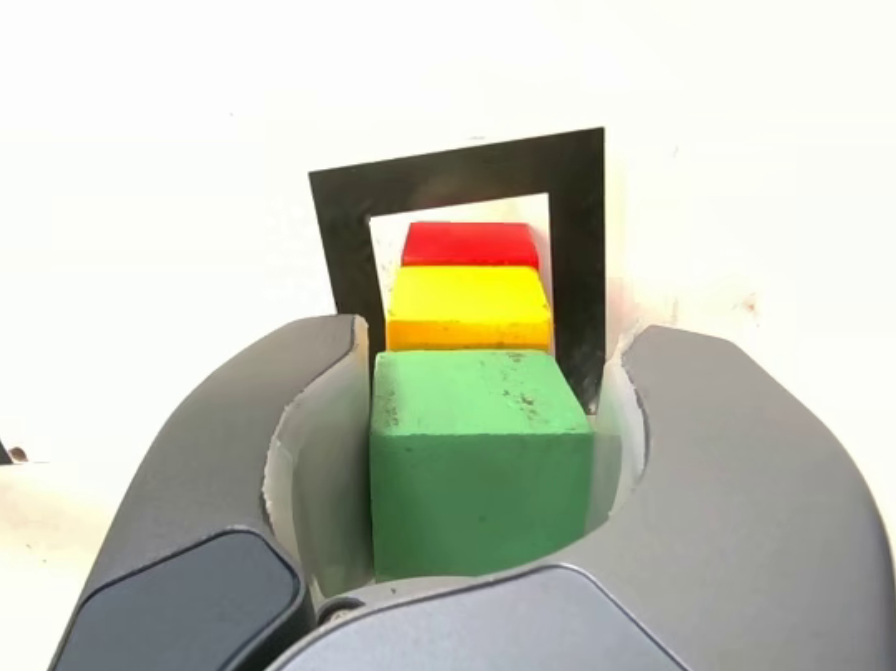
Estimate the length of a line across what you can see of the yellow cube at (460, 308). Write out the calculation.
Real span ≈ 3.8 cm
Opposite edges: (389, 308), (547, 308)
Span in pixels = 547 - 389 = 158 px
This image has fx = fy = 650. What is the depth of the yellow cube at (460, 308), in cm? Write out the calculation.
Depth = focal length × real span / span in pixels = 650 × 3.8 / 158 = 15.6 cm
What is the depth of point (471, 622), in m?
0.058
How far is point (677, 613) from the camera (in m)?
0.057
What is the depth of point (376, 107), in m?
0.211
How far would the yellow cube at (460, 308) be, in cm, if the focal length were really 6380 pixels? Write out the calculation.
Depth = focal length × real span / span in pixels = 6380 × 3.8 / 158 = 153.4 cm
